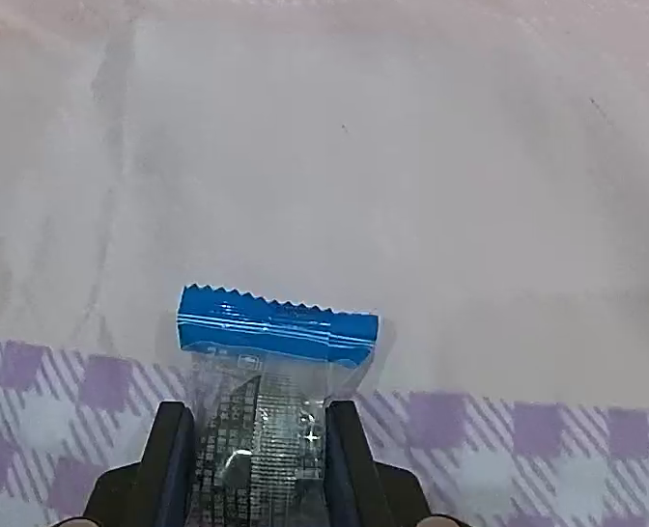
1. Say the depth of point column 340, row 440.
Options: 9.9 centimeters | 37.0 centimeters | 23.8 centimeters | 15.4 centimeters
9.9 centimeters
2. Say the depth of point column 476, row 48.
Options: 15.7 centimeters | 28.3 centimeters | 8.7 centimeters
15.7 centimeters
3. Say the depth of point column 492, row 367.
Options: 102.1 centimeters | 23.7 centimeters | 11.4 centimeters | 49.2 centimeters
11.4 centimeters
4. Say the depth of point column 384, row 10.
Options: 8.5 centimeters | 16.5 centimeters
16.5 centimeters
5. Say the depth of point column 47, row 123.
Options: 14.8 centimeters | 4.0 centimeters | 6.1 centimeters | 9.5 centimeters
14.8 centimeters
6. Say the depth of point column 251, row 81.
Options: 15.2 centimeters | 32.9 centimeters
15.2 centimeters
